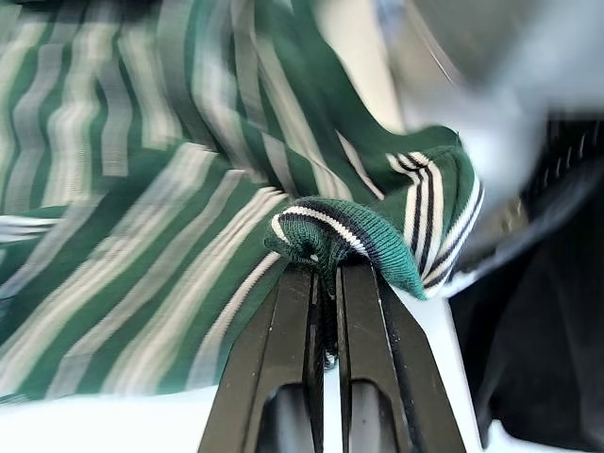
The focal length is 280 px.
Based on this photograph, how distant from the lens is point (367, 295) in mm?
67

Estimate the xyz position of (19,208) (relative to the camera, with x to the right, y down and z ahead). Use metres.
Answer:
(-0.142, -0.017, 0.137)

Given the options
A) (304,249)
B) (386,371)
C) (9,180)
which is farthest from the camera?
(9,180)

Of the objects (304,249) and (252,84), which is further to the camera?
(252,84)

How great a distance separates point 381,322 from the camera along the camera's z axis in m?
0.061

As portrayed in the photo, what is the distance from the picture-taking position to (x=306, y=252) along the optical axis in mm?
80

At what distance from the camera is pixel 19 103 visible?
0.520ft

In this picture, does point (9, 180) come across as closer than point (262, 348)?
No

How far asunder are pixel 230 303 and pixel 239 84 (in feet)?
0.393

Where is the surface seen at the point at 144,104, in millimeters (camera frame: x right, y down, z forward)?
(-90, -74, 154)

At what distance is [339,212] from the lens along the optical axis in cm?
7.7

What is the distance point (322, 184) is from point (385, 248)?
0.074 meters

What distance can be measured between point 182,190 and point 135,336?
0.066 m

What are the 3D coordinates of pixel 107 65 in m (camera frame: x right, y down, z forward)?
(-0.119, -0.103, 0.166)

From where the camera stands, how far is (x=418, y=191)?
10.1 cm

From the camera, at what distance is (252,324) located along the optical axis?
6.4cm

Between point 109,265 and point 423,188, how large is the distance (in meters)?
0.132

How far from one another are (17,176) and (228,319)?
0.461 feet

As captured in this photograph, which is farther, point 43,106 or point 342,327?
point 43,106

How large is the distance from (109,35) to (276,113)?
4.83 inches

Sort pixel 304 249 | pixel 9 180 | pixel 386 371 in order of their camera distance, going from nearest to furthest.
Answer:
pixel 386 371
pixel 304 249
pixel 9 180

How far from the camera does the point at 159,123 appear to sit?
0.489 feet

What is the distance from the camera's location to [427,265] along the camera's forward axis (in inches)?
3.69
